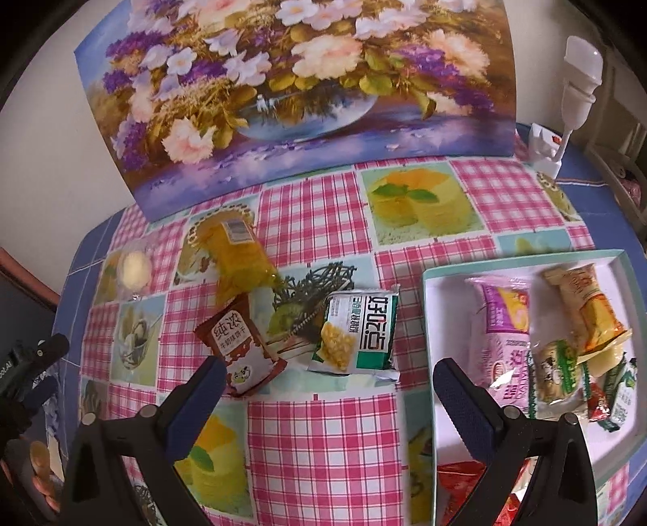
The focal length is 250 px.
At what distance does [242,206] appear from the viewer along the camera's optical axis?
296 mm

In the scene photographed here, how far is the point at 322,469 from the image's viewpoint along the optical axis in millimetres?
154

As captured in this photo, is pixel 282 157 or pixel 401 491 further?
pixel 282 157

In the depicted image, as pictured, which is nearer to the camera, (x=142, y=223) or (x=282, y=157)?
(x=282, y=157)

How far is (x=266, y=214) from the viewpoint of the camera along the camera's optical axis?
280 mm

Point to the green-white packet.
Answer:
[358,331]

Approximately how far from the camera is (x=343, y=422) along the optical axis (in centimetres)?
16.8

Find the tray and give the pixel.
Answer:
(428, 323)

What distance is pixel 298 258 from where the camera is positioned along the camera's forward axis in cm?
24.1

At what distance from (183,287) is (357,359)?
22.1 cm

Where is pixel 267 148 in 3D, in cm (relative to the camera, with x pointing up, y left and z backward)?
(17.0, 7.5, -27.1)

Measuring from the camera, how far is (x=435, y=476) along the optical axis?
12.4 cm

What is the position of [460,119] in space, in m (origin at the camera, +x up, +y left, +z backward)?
(0.205, -0.164, -0.224)

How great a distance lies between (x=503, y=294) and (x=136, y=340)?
0.391 meters

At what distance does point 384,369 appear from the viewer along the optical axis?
0.156 metres

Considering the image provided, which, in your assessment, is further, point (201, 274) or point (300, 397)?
point (201, 274)

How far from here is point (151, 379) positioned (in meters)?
0.217

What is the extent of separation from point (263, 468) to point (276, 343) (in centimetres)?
11.3

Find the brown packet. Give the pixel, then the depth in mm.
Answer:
(239,345), 188 mm

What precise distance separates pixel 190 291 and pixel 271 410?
165mm
